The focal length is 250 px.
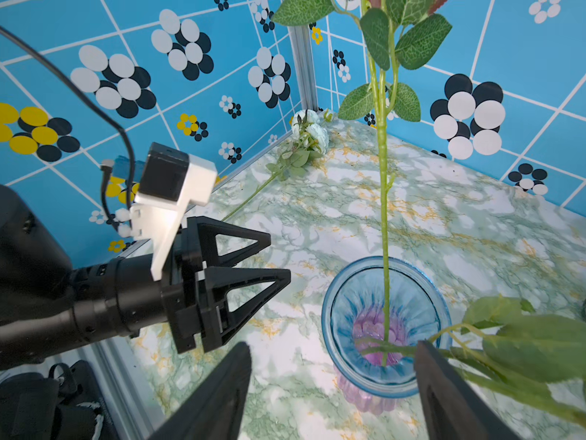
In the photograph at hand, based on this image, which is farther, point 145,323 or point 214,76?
point 214,76

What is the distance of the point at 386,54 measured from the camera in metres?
0.135

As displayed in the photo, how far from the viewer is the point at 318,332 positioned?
0.398m

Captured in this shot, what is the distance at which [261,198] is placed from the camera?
1.944 ft

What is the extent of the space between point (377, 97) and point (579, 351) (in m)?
0.170

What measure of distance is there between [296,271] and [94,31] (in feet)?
1.636

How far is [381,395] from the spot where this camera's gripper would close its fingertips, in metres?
0.105

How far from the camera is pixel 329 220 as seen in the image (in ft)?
1.711

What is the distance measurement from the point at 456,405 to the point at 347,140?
66.5 cm

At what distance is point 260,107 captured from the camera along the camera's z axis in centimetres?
71.4

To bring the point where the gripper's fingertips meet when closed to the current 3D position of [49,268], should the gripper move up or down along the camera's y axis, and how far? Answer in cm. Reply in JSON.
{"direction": "up", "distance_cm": 1.9}

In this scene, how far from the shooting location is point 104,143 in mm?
521

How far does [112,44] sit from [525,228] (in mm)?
817

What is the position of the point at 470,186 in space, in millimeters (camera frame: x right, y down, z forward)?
(402, -70, 504)

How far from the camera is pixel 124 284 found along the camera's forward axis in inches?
8.30

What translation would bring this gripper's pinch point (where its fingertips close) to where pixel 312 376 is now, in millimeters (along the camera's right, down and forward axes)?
(18, 166, 270)

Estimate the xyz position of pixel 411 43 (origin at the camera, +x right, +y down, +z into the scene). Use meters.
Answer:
(0.080, -0.111, 0.154)

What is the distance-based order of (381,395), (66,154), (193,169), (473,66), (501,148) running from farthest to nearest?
(66,154)
(501,148)
(473,66)
(193,169)
(381,395)

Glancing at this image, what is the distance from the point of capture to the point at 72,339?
20.5cm

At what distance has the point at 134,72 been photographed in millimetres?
499

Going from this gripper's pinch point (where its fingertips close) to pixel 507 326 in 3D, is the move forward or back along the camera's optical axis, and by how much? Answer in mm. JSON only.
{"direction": "forward", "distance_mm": 35}

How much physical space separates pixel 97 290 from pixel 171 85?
471mm

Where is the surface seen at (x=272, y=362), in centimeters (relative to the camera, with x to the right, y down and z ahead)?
(-2.8, 20.4, 38.8)

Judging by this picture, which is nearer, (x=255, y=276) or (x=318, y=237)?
(x=255, y=276)

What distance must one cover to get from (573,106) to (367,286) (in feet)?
1.531

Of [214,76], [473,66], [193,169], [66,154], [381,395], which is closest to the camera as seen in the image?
[381,395]
